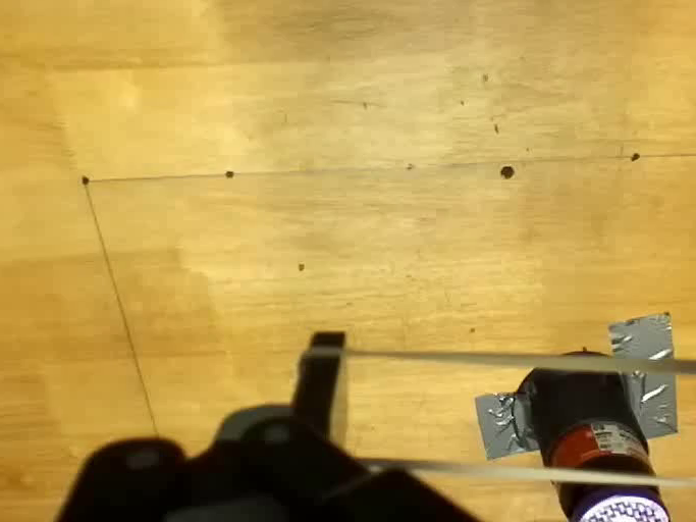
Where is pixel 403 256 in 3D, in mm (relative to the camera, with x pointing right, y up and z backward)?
(43, 4, -573)

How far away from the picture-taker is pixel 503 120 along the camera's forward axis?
0.522 metres

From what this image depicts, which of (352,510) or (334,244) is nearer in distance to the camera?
(352,510)

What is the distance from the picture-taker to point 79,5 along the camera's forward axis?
510mm

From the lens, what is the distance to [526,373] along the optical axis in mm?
610

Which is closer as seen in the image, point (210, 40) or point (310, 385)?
point (310, 385)

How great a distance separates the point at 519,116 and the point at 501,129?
0.015 metres

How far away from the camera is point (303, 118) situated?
0.533m

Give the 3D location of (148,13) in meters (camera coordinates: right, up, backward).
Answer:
(-0.132, 0.164, -0.508)

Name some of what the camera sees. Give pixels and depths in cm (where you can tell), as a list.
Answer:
- cup (580, 445): 52.8 cm
- pale thin band (465, 359)

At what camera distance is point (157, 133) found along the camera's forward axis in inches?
21.52

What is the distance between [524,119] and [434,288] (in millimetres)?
148

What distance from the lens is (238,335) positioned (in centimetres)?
62.4

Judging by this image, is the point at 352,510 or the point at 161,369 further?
the point at 161,369

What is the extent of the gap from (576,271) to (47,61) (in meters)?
0.412

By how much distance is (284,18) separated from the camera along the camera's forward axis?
502mm

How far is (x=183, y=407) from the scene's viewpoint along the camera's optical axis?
0.665 m

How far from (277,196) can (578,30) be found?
24.3cm
